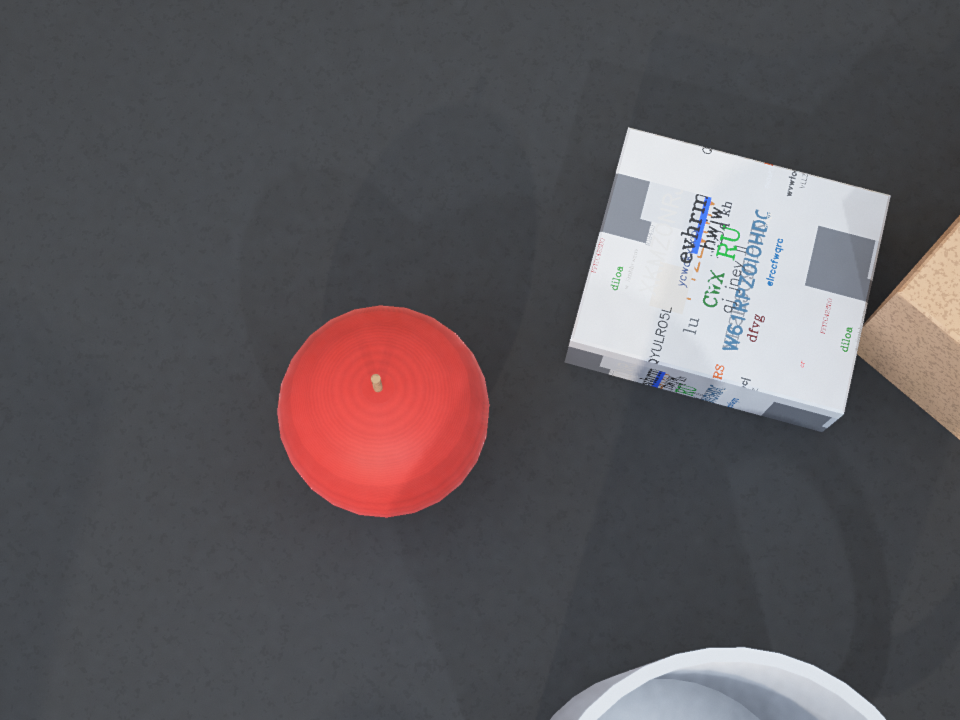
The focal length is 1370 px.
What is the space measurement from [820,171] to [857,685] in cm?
16.4

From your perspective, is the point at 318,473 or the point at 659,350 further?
the point at 659,350

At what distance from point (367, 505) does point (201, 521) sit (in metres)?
0.064

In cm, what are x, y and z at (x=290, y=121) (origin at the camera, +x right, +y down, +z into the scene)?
(-6.3, -7.9, 45.2)

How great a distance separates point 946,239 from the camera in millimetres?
385

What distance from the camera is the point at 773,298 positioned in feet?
1.344

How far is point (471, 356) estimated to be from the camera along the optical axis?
0.393 meters

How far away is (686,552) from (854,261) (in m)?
0.102

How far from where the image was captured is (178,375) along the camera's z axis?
0.430 m

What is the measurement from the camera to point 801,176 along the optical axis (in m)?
0.420

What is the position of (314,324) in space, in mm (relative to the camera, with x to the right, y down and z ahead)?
(-53, -11, 434)

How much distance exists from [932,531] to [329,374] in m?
0.191

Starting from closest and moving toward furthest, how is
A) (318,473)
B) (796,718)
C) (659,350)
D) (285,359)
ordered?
(796,718) → (318,473) → (659,350) → (285,359)

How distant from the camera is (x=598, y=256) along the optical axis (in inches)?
16.25

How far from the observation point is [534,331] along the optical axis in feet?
1.425

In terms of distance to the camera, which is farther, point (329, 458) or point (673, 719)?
point (673, 719)

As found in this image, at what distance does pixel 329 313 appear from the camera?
435 millimetres
